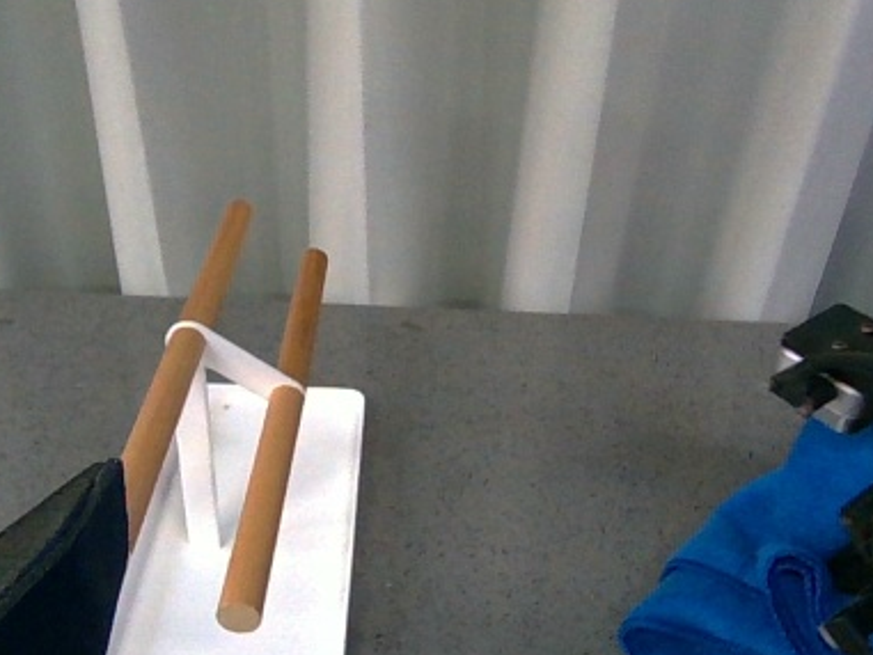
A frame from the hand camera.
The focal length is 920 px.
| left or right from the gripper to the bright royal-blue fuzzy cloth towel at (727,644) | right |
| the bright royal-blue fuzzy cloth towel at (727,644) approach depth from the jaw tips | 0.169m |
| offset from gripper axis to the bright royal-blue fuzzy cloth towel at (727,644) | right 0.117m, down 0.226m |
